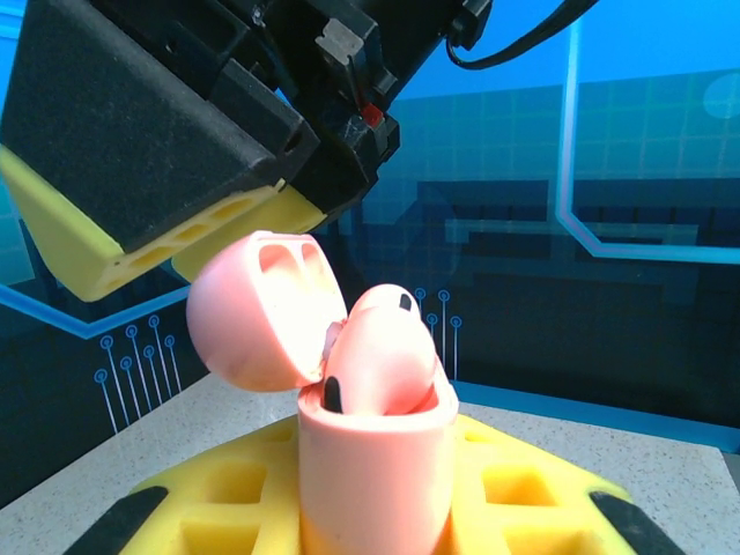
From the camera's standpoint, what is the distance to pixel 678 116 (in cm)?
48.2

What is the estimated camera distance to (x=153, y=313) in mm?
636

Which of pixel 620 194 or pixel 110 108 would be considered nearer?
pixel 110 108

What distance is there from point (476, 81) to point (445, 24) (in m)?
0.468

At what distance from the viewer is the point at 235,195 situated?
97 millimetres

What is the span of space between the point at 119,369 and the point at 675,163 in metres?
0.725

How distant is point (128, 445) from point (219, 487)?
60.7 centimetres

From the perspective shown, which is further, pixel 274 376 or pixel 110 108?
pixel 110 108

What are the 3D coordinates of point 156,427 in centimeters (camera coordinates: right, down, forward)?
(-28.8, 20.3, 60.3)

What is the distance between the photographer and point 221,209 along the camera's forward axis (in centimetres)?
10.0

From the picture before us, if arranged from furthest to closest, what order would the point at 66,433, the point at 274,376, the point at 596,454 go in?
the point at 66,433 > the point at 596,454 > the point at 274,376

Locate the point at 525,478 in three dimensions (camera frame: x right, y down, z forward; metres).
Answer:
(0.023, 0.030, 0.066)

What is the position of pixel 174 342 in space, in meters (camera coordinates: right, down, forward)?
(-0.294, 0.099, 0.672)

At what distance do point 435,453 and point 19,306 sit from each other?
58.1 cm

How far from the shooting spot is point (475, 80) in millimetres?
559

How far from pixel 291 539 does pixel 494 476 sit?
0.031 meters

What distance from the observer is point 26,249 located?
48.5cm

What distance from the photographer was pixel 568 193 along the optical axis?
0.550 metres

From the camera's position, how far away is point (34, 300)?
0.495m

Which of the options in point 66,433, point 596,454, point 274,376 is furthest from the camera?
point 66,433

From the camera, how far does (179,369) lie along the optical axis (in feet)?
2.246

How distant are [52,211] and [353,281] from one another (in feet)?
2.068

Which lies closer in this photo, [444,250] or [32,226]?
[32,226]
